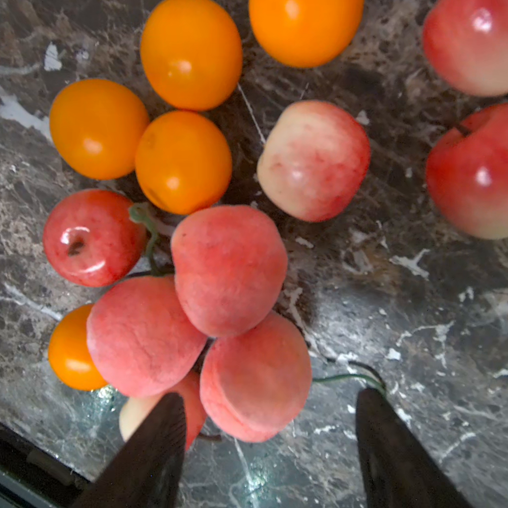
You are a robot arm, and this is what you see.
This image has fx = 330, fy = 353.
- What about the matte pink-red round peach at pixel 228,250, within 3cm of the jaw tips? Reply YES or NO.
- NO
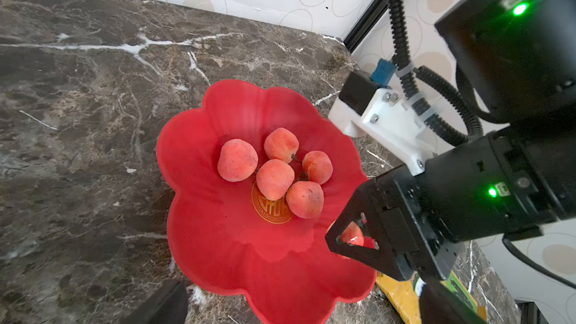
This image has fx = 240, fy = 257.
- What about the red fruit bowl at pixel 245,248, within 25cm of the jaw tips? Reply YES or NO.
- YES
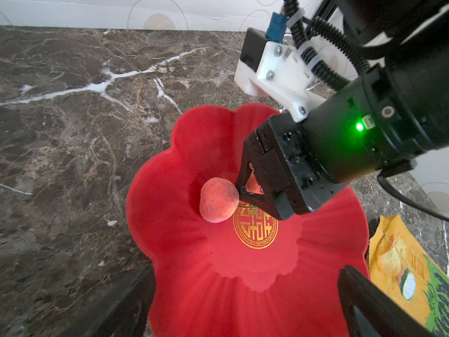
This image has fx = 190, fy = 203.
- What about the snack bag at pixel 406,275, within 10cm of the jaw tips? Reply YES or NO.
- NO
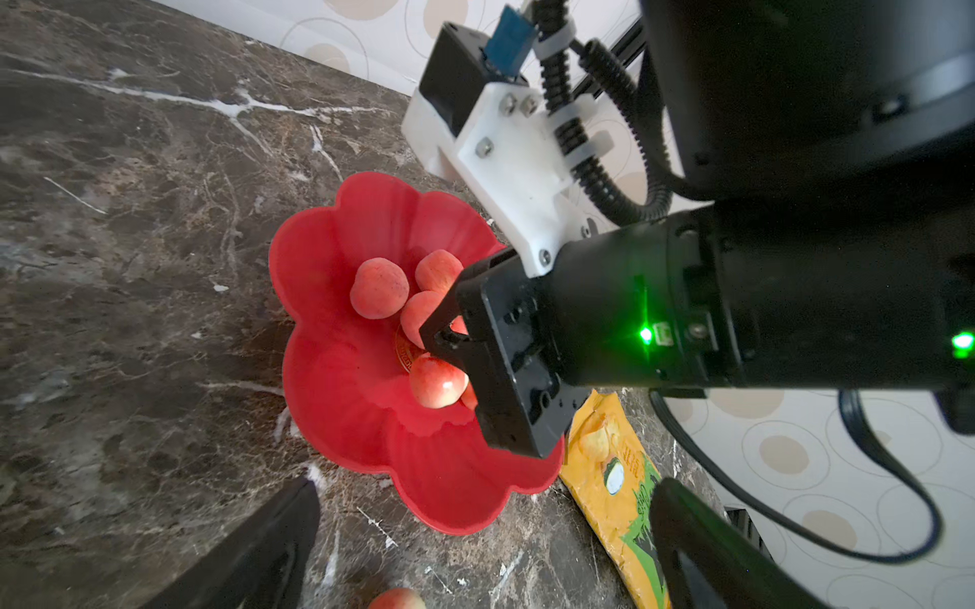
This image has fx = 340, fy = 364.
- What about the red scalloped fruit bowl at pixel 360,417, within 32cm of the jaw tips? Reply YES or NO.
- YES
